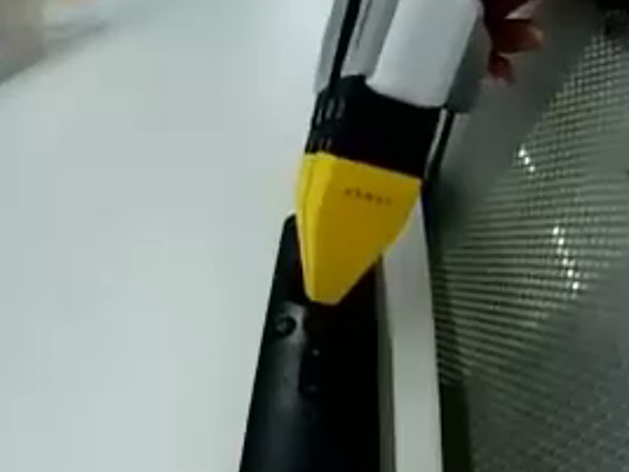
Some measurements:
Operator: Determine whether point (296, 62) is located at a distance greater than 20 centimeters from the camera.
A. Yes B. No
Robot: A. Yes
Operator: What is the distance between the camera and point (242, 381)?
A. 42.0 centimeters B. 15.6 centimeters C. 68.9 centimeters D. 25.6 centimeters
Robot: B. 15.6 centimeters
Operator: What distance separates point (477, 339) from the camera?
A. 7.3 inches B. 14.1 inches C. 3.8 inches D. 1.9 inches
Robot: A. 7.3 inches
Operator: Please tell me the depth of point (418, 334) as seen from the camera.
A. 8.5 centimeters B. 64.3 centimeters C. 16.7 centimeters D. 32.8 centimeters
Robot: C. 16.7 centimeters
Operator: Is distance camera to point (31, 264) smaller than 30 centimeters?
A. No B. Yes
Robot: B. Yes
